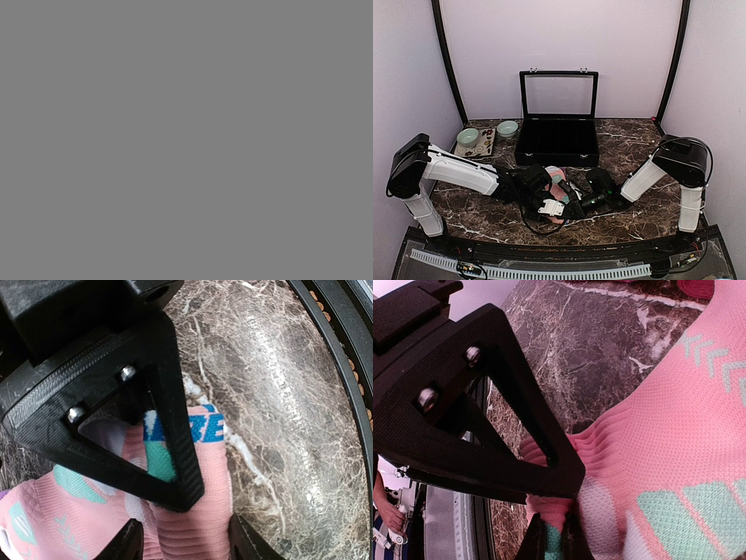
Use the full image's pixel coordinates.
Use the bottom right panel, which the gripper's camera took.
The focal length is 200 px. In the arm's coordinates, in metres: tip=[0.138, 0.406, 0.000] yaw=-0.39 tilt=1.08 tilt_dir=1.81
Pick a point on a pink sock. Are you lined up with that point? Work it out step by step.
Pink sock: pixel (664, 426)
Where the gripper would land if it went straight down: (554, 521)
Gap right in the image ≈ 0.058 m
Gap up in the image ≈ 0.039 m
Image right, in the arm's axes = (cos(yaw), sin(yaw)) = (cos(-0.39), sin(-0.39)) = (0.925, -0.380)
Image up, in the arm's axes = (-sin(yaw), cos(yaw)) = (0.380, 0.925)
Move = gap right * image right + gap up * image up = 0.058 * (0.925, -0.380) + 0.039 * (0.380, 0.925) = (0.068, 0.014) m
New position = tip + move = (0.138, 0.406) + (0.068, 0.014) = (0.206, 0.420) m
Distance to move = sqrt(0.068^2 + 0.014^2) = 0.069 m
Lined up (within 0.02 m)? 0.069 >= 0.02, so no
